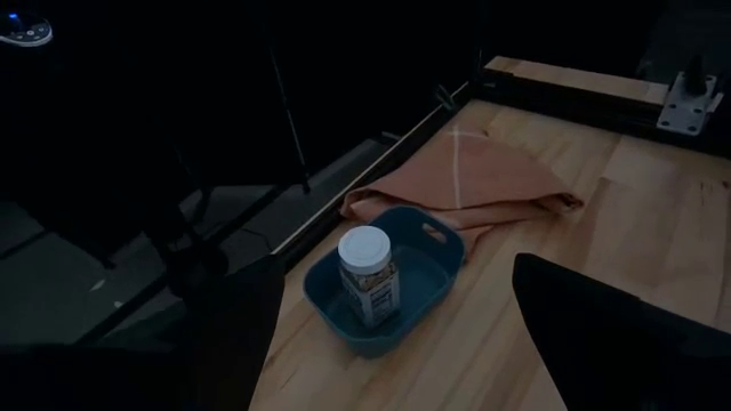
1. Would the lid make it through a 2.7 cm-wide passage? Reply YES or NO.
NO
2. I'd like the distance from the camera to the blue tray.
42.3 cm
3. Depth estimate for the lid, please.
31.5 cm
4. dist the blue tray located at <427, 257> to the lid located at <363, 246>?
13.2 cm
